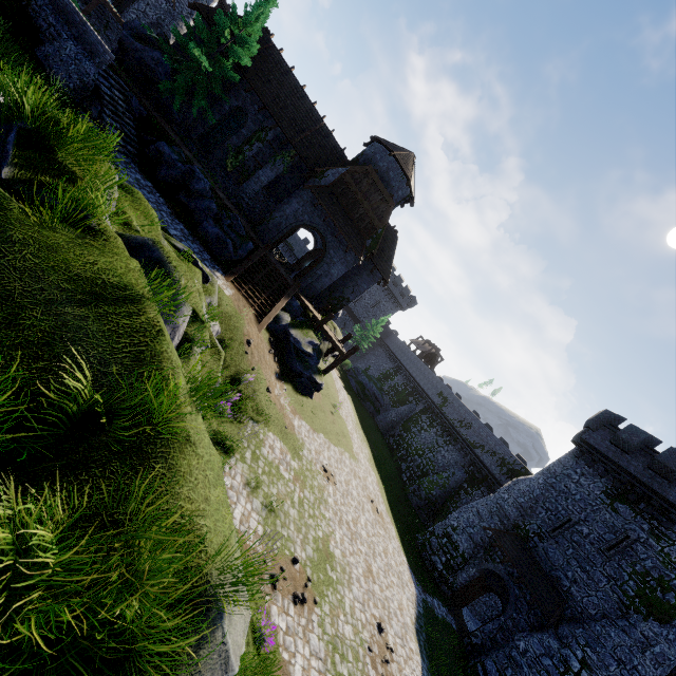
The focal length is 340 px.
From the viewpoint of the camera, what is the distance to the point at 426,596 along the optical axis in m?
19.8

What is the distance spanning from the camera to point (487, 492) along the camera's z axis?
29.6 metres

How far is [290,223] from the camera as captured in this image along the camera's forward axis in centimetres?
2327

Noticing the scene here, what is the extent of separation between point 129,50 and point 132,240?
1861 centimetres

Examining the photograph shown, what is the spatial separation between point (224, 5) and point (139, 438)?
48.7 metres

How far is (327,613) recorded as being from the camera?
10.5 metres

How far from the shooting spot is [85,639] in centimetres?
285

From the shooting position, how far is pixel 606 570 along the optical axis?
18.5m

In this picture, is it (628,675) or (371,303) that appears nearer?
(628,675)

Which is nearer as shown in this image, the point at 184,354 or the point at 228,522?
the point at 228,522

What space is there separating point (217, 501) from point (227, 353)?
35.9 ft

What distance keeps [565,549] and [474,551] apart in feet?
18.3

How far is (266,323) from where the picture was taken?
1855 cm

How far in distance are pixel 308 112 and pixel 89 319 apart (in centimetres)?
2664

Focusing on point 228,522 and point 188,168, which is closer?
point 228,522

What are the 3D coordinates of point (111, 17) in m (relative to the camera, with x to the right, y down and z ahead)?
(-19.85, -28.08, 29.61)

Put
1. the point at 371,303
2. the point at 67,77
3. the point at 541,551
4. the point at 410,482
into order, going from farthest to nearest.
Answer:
the point at 371,303 > the point at 410,482 > the point at 541,551 > the point at 67,77

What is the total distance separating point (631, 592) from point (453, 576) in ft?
31.5

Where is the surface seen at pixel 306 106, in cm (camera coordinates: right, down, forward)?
(-230, -1709, 2492)

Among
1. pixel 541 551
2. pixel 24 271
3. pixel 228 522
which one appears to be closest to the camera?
pixel 24 271

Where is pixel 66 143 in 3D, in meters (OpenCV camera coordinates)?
(-4.81, -3.45, 5.98)

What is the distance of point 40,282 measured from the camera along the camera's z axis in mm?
3836

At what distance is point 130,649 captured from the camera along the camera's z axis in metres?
3.02
